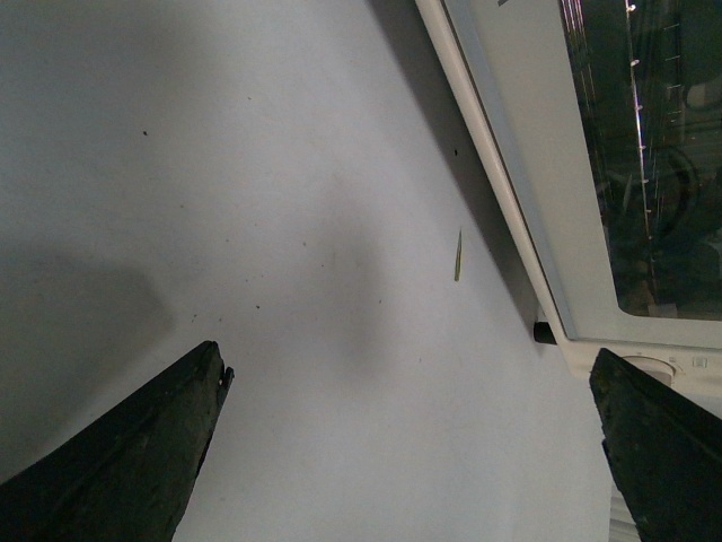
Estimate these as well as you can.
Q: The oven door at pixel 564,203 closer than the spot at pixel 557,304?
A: Yes
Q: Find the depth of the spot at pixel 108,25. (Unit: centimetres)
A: Somewhere near 9.4 centimetres.
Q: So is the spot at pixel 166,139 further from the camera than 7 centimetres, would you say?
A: Yes
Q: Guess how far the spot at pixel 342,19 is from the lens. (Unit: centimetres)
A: The camera is 16.2 centimetres from the spot at pixel 342,19.
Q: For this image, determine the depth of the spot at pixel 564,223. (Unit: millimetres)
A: 214 millimetres, roughly.
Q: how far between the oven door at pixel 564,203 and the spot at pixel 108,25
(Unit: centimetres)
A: Best guess: 18.3 centimetres.
